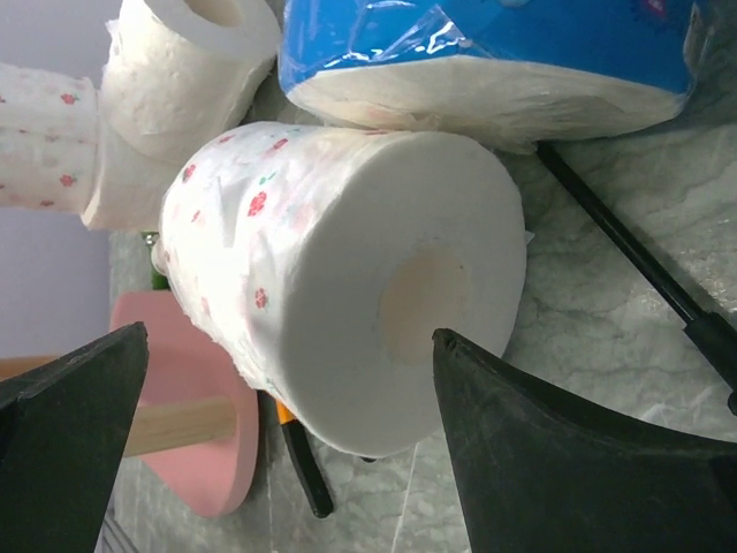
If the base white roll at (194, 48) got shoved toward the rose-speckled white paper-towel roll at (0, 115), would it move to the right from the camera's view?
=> No.
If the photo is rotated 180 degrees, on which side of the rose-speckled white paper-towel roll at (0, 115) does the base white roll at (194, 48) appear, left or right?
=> Left.
